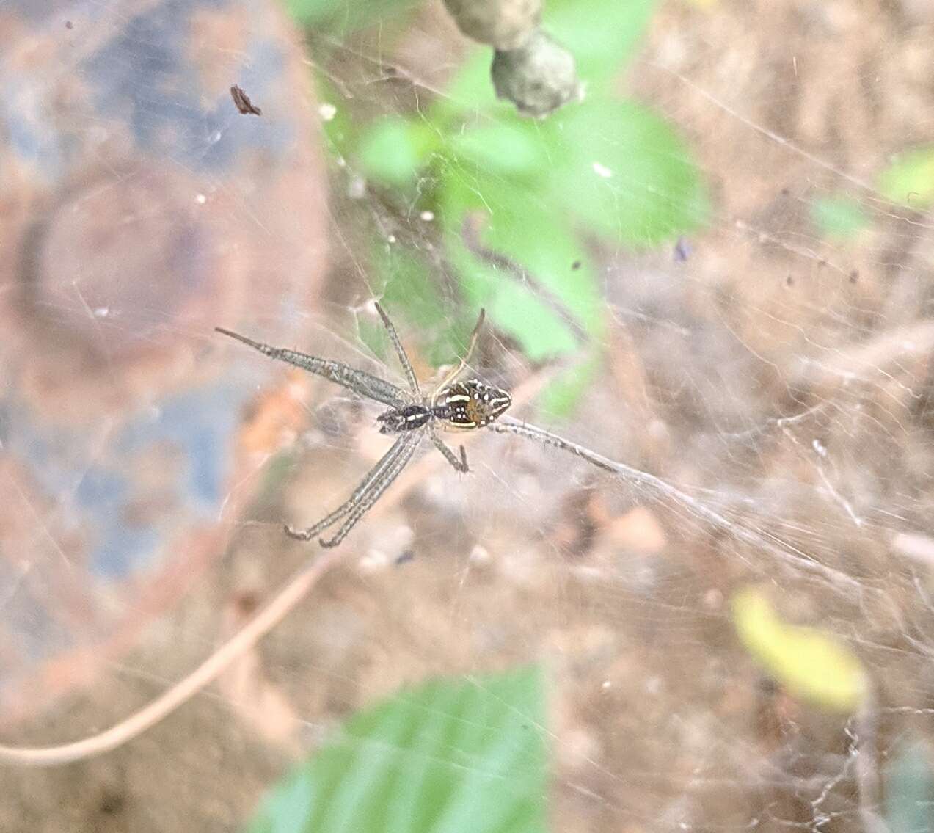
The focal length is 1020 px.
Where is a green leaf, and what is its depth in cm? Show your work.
Position in the image: (527, 250)
Opposite edges: (454, 172), (577, 347)
Size in the image = sqrt((577 - 454)^2 + (347 - 172)^2) = 214 px
Real size: about 2.3 cm
Depth = focal length * real size / size in the image = 1020 * 2.3 / 214 = 11.0 cm
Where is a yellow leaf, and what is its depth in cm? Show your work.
Position in the image: (800, 655)
Opposite edges: (731, 603), (861, 701)
Size in the image = sqrt((861 - 731)^2 + (701 - 603)^2) = 163 px
Real size: about 1.8 cm
Depth = focal length * real size / size in the image = 1020 * 1.8 / 163 = 11.3 cm
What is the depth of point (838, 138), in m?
0.110
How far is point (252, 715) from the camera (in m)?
0.114
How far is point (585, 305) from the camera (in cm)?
11.2
